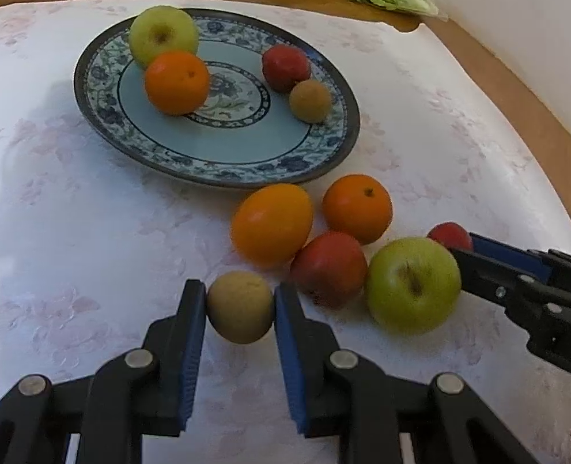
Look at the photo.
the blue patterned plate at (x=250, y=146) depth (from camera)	18.8 centimeters
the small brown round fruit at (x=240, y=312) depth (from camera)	11.4 centimeters
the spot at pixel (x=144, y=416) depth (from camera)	6.6 centimeters
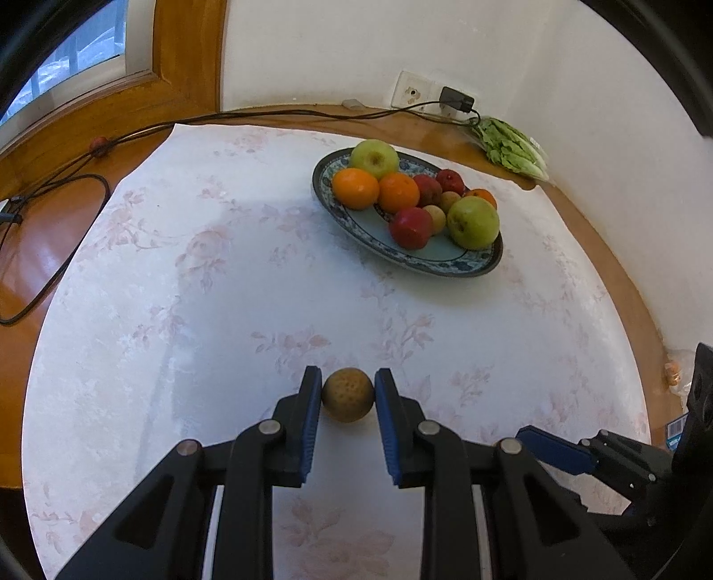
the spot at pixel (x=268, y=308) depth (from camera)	15.0 centimeters
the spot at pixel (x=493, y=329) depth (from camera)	18.1 centimeters
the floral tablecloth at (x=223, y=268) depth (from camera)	15.7 centimeters
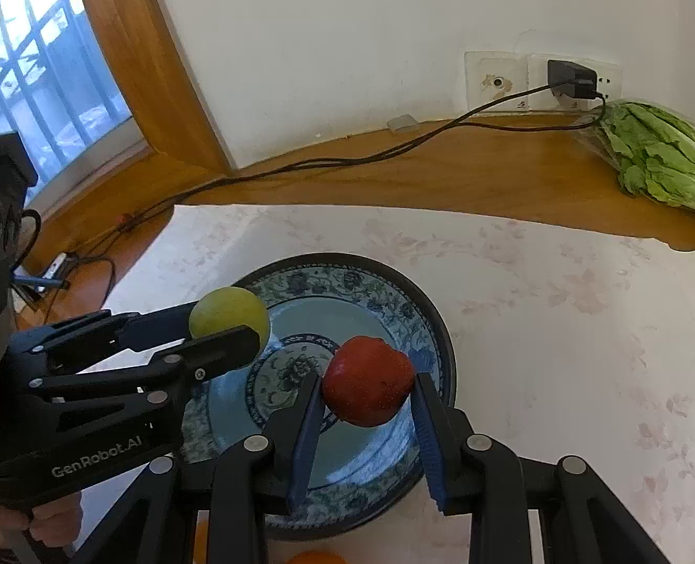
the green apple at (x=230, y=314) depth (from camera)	15.4 centimeters
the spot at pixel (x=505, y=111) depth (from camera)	34.8 centimeters
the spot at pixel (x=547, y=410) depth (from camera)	13.6 centimeters
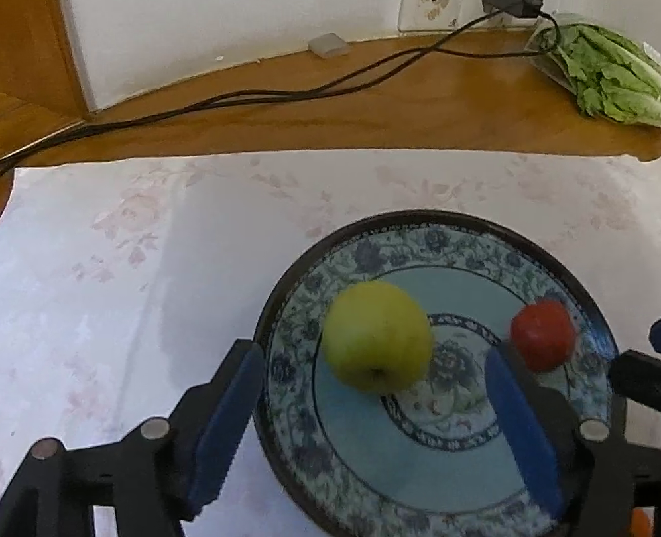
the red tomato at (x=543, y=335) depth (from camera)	16.0 centimeters
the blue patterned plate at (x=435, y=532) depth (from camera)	13.0 centimeters
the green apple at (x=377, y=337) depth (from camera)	14.4 centimeters
